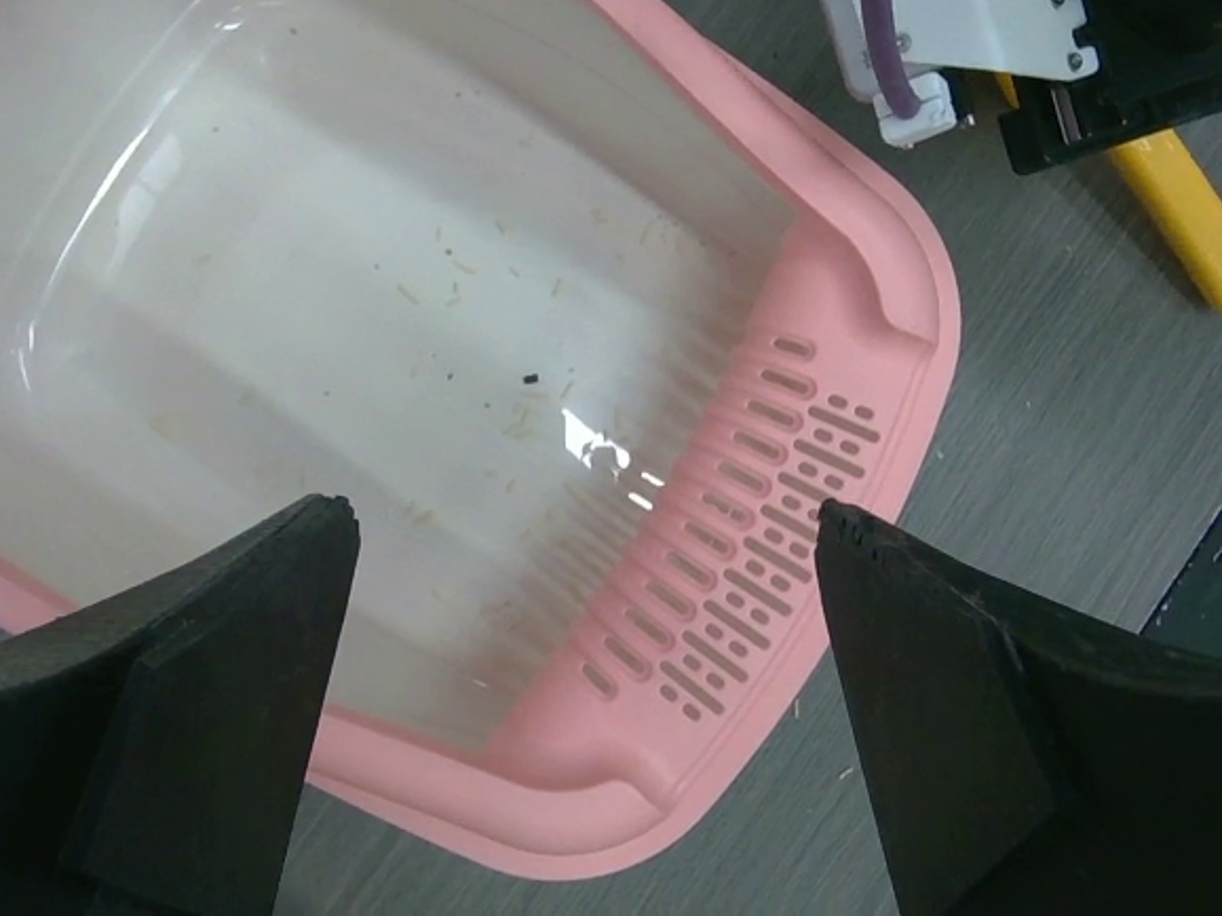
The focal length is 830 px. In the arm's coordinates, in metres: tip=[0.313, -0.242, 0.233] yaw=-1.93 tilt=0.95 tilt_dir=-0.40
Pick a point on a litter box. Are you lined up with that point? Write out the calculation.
Litter box: at (368, 203)
Spot straight below the gripper: (558, 489)
Error right in the picture ≈ -0.083 m
Error up in the picture ≈ 0.125 m
Picture right, in the arm's axes = (cos(yaw), sin(yaw)) = (cos(-1.93), sin(-1.93)) = (-0.352, -0.936)
Picture up, in the arm's axes = (-sin(yaw), cos(yaw)) = (0.936, -0.352)
Move = error right × picture right + error up × picture up = -0.083 × (-0.352, -0.936) + 0.125 × (0.936, -0.352) = (0.146, 0.034) m
Target = tip + move = (0.313, -0.242) + (0.146, 0.034) = (0.459, -0.208) m
Distance to move = √(0.146² + 0.034²) = 0.150 m
Lined up (within 0.02 m)? 0.150 ≥ 0.02, so no
